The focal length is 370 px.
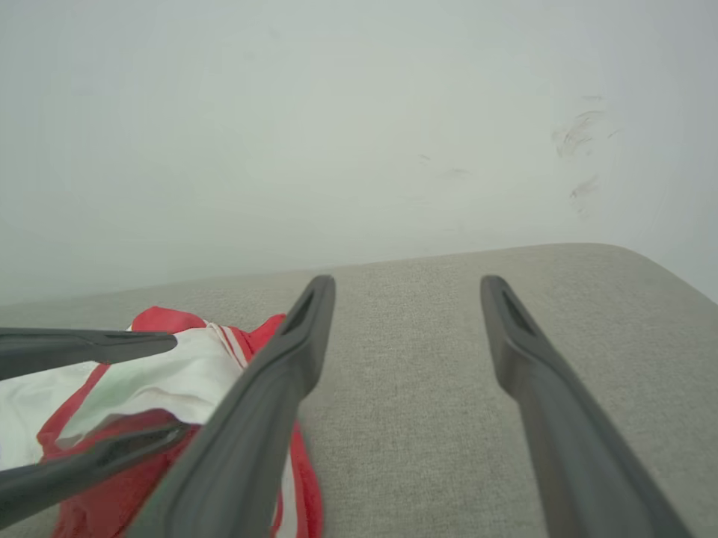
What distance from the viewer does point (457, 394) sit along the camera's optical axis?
25.3 centimetres

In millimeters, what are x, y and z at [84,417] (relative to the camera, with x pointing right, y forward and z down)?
(-131, 185, 71)

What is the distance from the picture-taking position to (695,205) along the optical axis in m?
0.571

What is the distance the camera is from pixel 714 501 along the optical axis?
0.539 feet

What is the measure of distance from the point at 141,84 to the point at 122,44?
54mm

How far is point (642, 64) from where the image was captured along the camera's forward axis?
0.484 meters

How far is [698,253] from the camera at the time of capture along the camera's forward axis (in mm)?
612

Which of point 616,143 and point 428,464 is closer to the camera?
point 428,464

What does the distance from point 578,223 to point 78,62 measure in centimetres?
81.5

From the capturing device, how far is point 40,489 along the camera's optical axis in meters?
0.134

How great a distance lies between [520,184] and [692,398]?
430 mm

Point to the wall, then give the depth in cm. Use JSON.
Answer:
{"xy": [377, 111], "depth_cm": 54.2}

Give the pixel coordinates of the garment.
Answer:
[152, 320]

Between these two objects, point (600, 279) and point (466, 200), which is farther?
point (466, 200)

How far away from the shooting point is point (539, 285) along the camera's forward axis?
0.362 metres

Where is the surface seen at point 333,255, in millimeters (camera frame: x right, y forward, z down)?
(-43, 649, -25)

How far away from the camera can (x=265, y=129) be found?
56.3cm

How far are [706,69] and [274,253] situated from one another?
75.6cm

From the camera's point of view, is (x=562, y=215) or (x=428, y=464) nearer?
(x=428, y=464)
